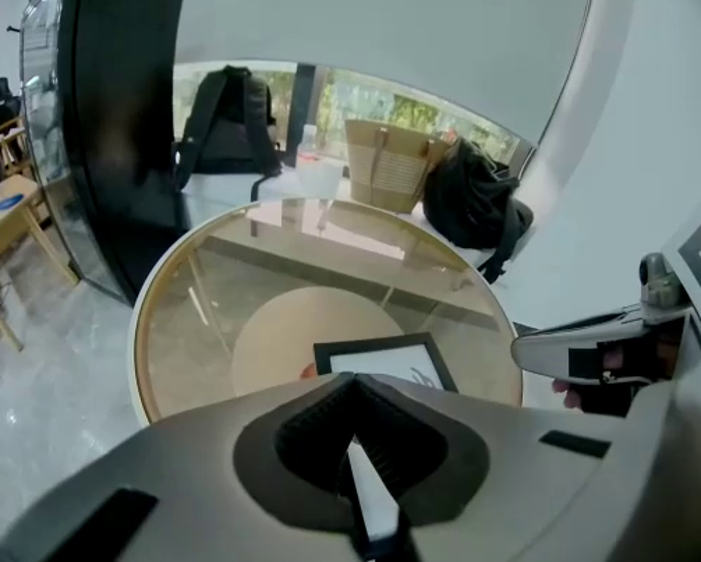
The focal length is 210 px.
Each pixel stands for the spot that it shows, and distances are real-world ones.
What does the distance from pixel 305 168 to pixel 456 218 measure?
50.2 cm

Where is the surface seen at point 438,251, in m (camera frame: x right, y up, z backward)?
(0.219, 0.072, -0.497)

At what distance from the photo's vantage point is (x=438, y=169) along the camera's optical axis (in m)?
0.538

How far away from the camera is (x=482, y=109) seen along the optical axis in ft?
1.644

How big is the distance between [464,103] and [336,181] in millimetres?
512

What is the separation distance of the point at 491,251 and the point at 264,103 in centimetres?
93.6

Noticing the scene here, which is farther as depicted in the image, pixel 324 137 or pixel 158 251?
pixel 324 137

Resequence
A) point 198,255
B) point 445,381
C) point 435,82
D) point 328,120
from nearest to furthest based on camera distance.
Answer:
point 445,381 < point 198,255 < point 435,82 < point 328,120

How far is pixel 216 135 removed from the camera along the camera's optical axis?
1.745 ft

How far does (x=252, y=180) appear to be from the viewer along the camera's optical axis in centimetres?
63.0

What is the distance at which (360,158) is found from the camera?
586 mm

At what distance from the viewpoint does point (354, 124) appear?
0.535 meters

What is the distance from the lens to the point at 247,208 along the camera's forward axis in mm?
392

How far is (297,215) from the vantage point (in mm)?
475

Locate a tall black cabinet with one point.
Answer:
[113,126]

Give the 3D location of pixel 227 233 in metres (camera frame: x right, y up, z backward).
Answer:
(-0.237, 0.090, -0.366)

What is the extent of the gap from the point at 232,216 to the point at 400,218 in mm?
395

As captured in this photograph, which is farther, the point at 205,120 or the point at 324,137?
the point at 324,137
